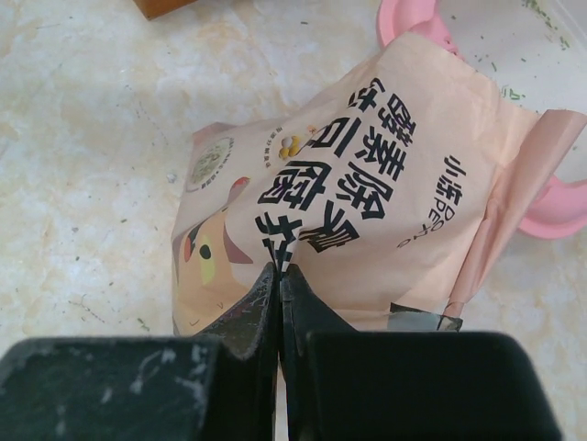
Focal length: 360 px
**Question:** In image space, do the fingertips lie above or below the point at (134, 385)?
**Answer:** above

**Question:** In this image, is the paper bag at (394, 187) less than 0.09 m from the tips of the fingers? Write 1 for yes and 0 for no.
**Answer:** 1

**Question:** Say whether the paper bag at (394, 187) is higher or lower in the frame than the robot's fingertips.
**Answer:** higher

